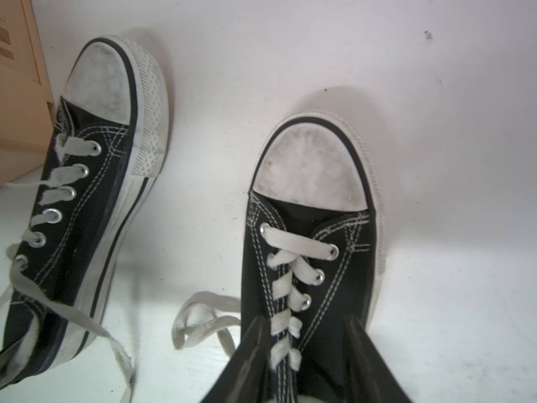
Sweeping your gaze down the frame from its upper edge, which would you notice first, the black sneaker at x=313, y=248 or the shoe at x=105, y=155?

the shoe

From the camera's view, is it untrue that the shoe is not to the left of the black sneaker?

yes

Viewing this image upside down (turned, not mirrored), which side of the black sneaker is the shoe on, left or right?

right

